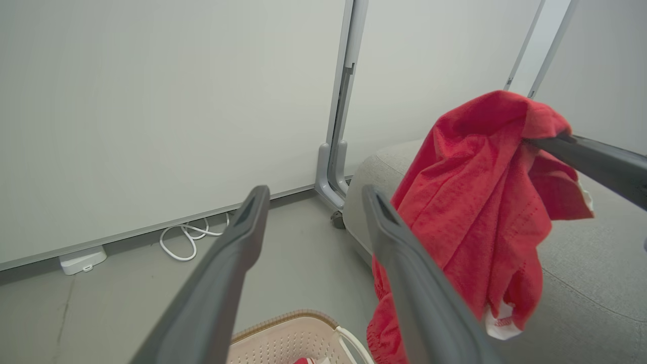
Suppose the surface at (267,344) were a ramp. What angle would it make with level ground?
80 degrees
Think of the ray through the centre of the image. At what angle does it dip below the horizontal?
32 degrees
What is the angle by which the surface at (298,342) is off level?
77 degrees
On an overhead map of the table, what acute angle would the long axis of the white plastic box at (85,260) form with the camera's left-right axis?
35 degrees
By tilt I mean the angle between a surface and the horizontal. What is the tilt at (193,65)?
89 degrees
